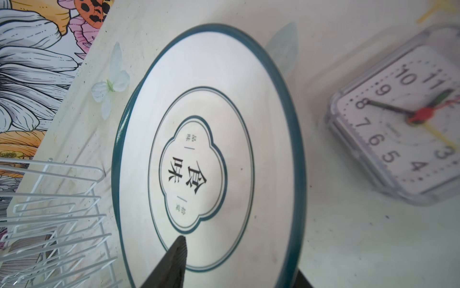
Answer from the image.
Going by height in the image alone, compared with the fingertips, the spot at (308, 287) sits lower.
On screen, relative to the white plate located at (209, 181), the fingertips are lower.
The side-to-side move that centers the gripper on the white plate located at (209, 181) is 1 cm left.
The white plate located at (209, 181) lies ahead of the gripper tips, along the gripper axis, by 5 cm.
